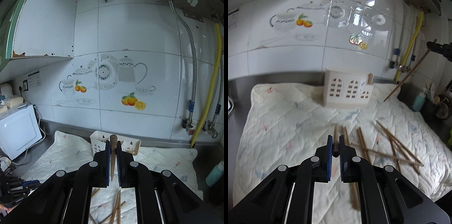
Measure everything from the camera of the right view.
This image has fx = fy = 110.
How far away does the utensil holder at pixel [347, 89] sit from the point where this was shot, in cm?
37.4 cm
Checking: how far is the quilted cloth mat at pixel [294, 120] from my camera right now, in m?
0.306 m
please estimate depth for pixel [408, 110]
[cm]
50.9 cm
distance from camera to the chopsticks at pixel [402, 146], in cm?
28.2 cm
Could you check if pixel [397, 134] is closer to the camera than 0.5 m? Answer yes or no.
Yes
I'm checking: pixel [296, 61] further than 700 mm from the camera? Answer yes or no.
No
